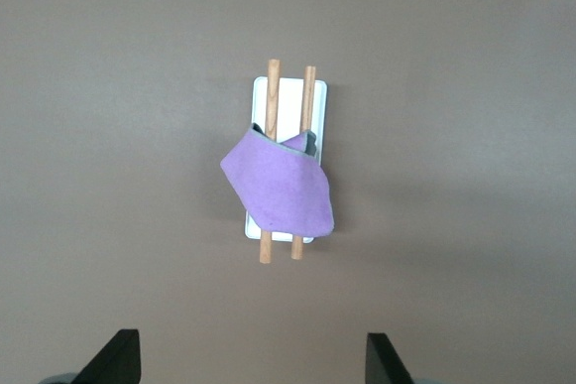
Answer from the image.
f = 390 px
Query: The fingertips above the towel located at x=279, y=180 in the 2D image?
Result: No.
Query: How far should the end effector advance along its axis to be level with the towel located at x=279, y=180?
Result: About 29.0 cm, forward only.
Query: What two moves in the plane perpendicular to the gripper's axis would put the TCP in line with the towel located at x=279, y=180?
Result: Go 1.0 cm to the right and 7.0 cm up.
